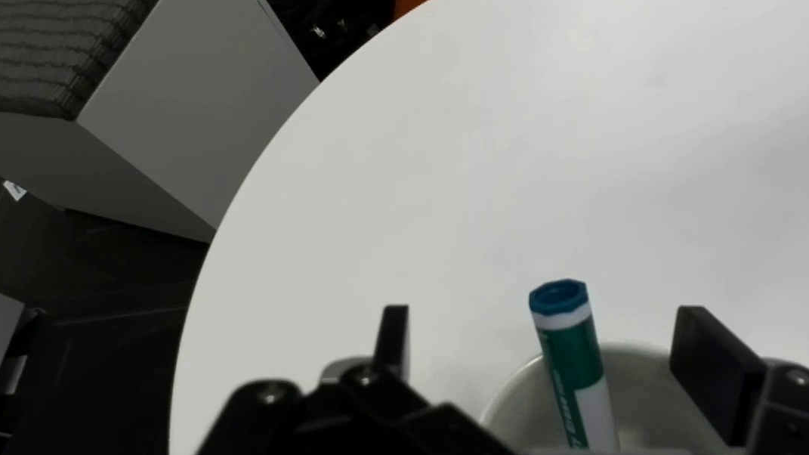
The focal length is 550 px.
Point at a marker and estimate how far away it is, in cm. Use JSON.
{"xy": [575, 363], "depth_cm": 17.5}
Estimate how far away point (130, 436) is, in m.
0.664
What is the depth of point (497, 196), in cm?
34.6
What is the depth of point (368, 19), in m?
1.420
